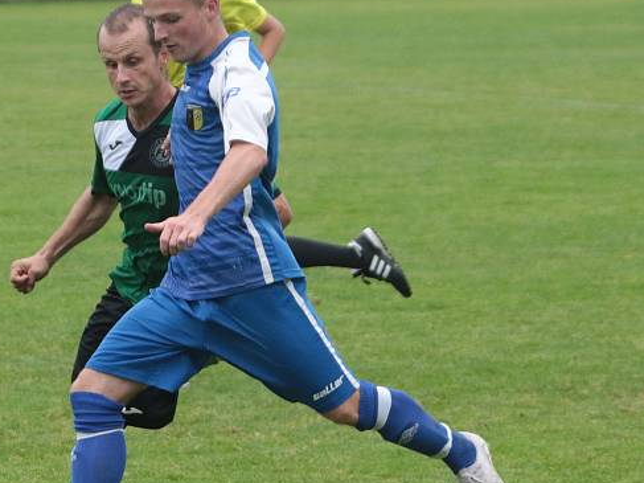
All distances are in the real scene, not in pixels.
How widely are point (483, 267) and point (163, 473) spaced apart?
9.34m

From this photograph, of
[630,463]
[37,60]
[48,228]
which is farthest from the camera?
[37,60]

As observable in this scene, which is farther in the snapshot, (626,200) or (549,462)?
(626,200)

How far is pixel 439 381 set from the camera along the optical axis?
17834 mm

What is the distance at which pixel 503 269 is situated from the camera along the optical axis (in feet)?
77.7

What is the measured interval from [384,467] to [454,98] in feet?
94.8

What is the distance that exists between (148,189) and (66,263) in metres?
11.8

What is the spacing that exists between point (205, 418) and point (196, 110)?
17.5ft

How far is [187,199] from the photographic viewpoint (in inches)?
453

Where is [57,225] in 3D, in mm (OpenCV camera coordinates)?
(-1941, -117, 27442)

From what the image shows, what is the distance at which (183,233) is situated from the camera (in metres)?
10.1

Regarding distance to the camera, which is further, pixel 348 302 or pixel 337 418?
pixel 348 302

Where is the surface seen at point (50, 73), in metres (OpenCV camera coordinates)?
(-3.68, -2.28, 50.82)

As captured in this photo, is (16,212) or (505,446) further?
(16,212)

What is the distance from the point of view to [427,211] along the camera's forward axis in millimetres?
28103

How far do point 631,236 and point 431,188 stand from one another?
4.61 metres

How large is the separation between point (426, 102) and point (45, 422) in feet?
88.0

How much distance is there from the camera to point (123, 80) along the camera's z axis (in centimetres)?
1217

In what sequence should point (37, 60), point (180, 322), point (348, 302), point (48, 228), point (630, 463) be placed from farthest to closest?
1. point (37, 60)
2. point (48, 228)
3. point (348, 302)
4. point (630, 463)
5. point (180, 322)

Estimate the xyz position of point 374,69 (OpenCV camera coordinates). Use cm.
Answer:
(72, -235, 5122)

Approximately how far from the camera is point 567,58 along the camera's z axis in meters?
53.3

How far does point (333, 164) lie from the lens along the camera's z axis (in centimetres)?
3327

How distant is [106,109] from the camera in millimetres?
13145
